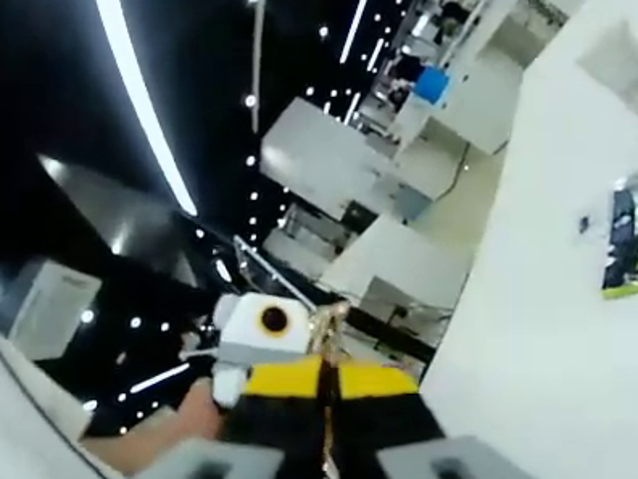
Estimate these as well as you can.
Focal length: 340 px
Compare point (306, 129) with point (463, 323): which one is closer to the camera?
point (463, 323)
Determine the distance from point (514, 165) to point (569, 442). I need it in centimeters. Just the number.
60
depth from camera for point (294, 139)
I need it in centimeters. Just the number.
472
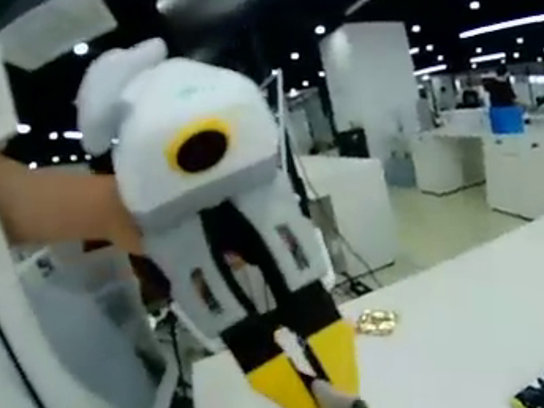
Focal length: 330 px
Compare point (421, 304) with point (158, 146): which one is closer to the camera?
point (158, 146)
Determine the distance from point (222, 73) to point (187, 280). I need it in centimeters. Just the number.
9
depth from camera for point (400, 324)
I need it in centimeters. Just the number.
44
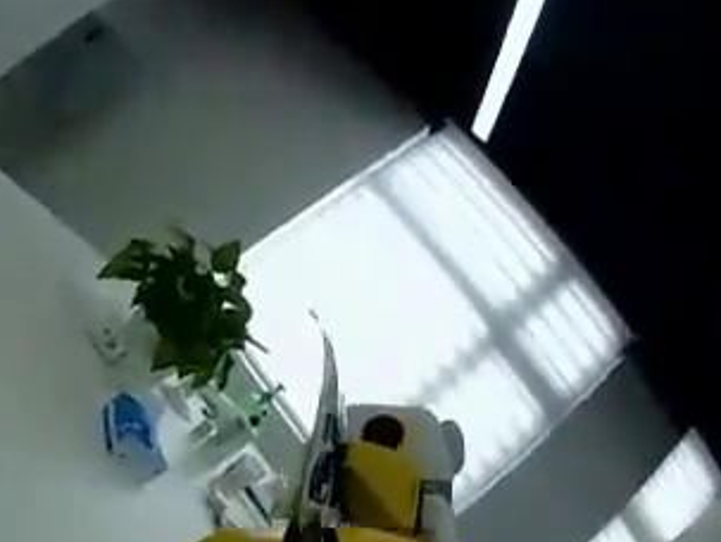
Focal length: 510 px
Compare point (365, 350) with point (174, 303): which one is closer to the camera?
point (174, 303)
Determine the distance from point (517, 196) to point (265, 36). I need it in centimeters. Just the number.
188
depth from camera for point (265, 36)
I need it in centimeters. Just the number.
301
